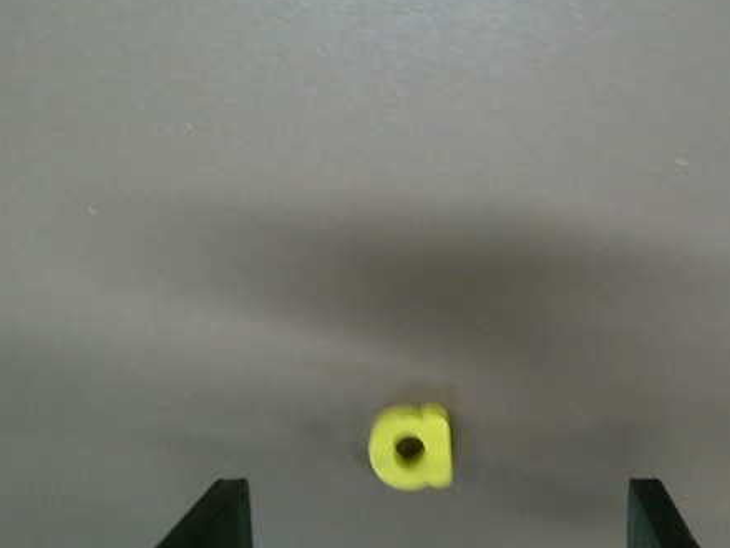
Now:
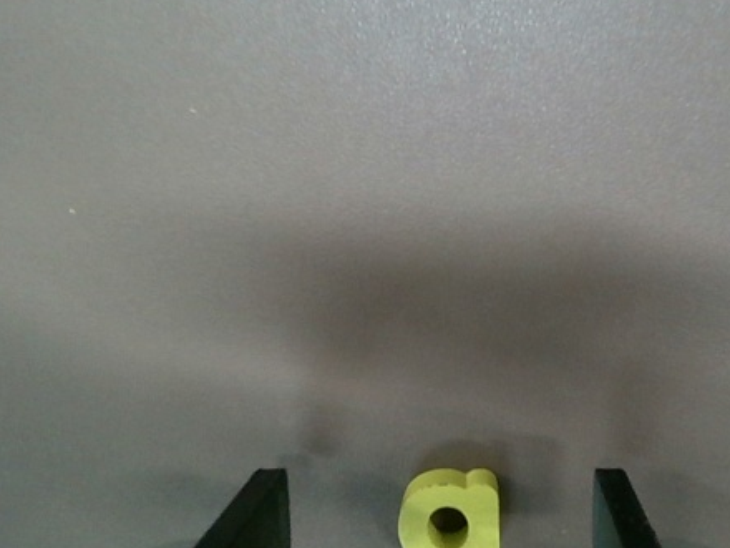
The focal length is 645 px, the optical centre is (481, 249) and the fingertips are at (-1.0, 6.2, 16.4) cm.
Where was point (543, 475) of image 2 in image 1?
[487, 409]
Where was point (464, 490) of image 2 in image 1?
[422, 422]
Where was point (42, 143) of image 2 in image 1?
[59, 155]
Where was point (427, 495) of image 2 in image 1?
[391, 427]
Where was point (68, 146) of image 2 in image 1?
[83, 157]
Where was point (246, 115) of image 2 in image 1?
[233, 129]
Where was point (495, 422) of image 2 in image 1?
[445, 367]
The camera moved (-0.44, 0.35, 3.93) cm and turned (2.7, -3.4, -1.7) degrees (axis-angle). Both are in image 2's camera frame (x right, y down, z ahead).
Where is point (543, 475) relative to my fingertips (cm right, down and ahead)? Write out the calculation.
Match in image 1: (487, 409)
Lens distortion: small
With the camera's turn undone = (487, 409) rotated by (-2.7, 3.4, 1.7) degrees = (520, 443)
Parallax in y = 443 − 475 = -32 px
Pixels from centre = 443 − 249 = 194 px
Depth = (focal length × move down − pixels from centre × move ahead) / parallax = (645 × 0.35 − 194 × 3.93) / (-32) = (225.75 − 762.42) / (-32) = -536.67 / (-32) = 16.8 cm
Right of the camera = (x − centre x) × depth / focal length = (543 − 481) × 16.8 / 645 = 1.6 cm
Down from the camera = (y − centre y) × depth / focal length = (475 − 249) × 16.8 / 645 = 5.9 cm
Offset = (right, down, depth) − fingertips = (1.6, 5.9, 16.8) − (-1.0, 6.2, 16.4) = (2.6, -0.3, 0.4) cm
Between the fingers? maybe
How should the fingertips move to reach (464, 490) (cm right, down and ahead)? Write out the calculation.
Match in image 1: (422, 422)
Lens distortion: small
With the camera's turn undone = (422, 422) rotated by (-2.7, 3.4, 1.7) degrees = (454, 453)
Parallax in y = 453 − 490 = -37 px
Pixels from centre = 453 − 249 = 204 px
Depth = (focal length × move down − pixels from centre × move ahead) / parallax = (645 × 0.35 − 204 × 3.93) / (-37) = (225.75 − 801.72) / (-37) = -575.97 / (-37) = 15.6 cm
Right of the camera = (x − centre x) × depth / focal length = (464 − 481) × 15.6 / 645 = -0.4 cm
Down from the camera = (y − centre y) × depth / focal length = (490 − 249) × 15.6 / 645 = 5.8 cm
Offset = (right, down, depth) − fingertips = (-0.4, 5.8, 15.6) − (-1.0, 6.2, 16.4) = (0.6, -0.4, -0.8) cm
Between the fingers? yes
